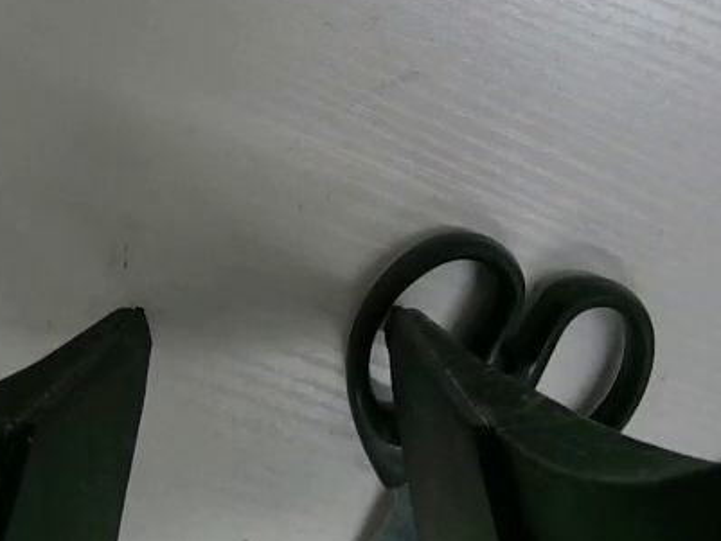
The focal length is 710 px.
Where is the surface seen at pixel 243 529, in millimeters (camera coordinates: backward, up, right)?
(-170, -62, -28)

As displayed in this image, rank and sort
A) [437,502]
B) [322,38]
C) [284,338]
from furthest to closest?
[284,338] → [322,38] → [437,502]

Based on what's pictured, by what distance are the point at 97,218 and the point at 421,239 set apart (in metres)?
0.07

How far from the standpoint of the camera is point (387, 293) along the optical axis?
0.15 m

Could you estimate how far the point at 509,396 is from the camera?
3.83 inches

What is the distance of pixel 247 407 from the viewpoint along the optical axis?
15.7cm

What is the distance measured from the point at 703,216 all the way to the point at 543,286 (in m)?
0.04

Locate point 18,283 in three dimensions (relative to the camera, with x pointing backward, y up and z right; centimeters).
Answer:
(-14.0, -0.3, -7.1)

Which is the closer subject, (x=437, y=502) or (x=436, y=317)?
(x=437, y=502)

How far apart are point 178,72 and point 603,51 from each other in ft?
0.26

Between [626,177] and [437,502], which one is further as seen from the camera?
[626,177]

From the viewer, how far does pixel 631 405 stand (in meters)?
0.16

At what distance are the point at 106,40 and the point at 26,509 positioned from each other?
0.08 meters

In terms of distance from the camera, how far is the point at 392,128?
0.448 feet

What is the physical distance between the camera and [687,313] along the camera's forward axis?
159 millimetres

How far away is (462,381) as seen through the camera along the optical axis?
0.335ft

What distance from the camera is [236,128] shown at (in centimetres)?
13.3
